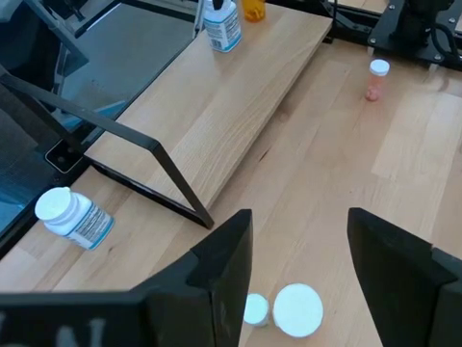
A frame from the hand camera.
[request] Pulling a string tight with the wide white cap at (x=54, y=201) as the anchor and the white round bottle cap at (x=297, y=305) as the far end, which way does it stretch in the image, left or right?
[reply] Right
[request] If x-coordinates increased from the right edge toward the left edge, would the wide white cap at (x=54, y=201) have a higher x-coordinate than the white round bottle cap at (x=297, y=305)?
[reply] Yes
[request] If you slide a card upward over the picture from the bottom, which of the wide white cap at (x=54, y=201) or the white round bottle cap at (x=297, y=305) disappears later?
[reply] The wide white cap
